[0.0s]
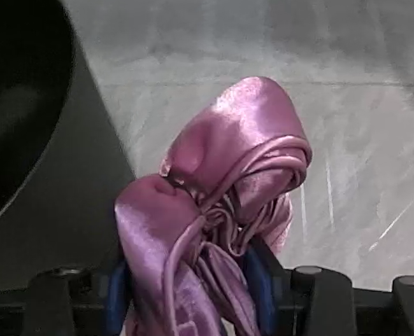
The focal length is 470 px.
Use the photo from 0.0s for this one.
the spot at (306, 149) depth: 13.3 centimeters
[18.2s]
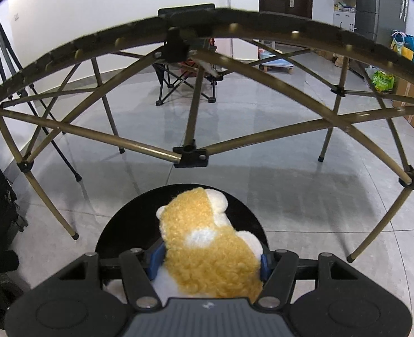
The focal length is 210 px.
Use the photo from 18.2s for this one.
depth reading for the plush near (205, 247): 10.0 centimeters
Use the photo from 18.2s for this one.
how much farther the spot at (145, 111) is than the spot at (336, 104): 55.5 centimeters
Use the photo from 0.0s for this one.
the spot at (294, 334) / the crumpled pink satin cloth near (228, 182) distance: 4.6 centimeters
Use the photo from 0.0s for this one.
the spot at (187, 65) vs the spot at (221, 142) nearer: the spot at (221, 142)
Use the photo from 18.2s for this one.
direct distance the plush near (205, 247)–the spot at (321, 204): 61.7 centimeters
